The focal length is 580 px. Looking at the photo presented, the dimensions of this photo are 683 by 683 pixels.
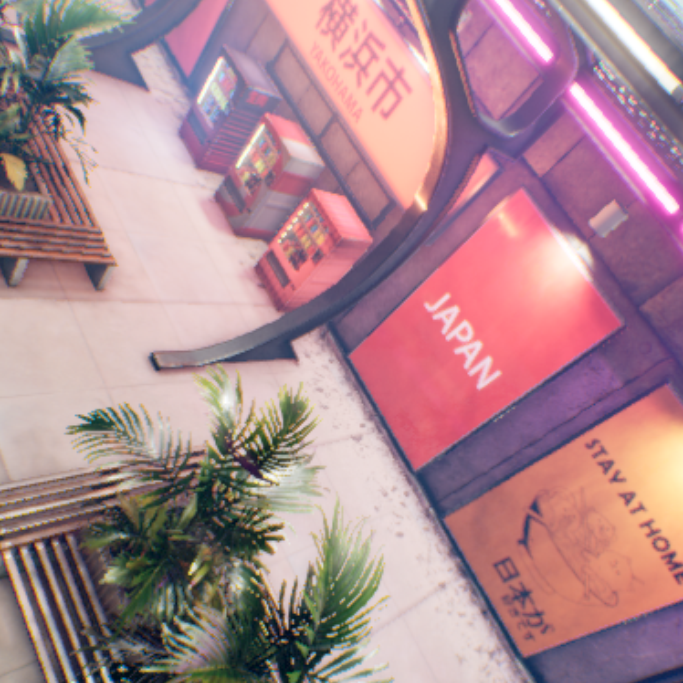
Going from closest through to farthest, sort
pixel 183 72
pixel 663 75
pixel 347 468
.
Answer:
pixel 663 75 < pixel 347 468 < pixel 183 72

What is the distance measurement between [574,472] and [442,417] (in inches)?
93.9

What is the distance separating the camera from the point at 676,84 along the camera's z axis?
4.34 metres

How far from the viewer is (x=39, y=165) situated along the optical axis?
352 inches

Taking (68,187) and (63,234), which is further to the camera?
(68,187)

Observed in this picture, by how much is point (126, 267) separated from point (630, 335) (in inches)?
303

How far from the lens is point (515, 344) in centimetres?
923

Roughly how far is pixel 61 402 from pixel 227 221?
598 cm

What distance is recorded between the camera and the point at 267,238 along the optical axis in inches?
497

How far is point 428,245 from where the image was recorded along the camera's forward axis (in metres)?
10.2

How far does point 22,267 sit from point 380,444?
639cm

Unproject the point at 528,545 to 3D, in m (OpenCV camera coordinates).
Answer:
(3.04, 3.32, 9.07)

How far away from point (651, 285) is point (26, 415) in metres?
8.21

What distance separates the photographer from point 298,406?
419 cm

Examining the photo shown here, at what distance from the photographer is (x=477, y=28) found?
977 cm

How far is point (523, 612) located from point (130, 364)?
7.33 meters

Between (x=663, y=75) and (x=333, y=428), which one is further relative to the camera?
(x=333, y=428)

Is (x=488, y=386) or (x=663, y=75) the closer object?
(x=663, y=75)

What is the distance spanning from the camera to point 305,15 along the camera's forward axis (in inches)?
464

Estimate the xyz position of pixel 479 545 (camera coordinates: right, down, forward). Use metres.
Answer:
(2.38, 3.53, 9.64)

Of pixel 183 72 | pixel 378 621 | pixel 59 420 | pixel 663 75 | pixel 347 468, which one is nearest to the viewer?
pixel 663 75

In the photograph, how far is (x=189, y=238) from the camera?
1113cm

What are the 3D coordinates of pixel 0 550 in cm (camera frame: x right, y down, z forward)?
(-318, 197, 529)
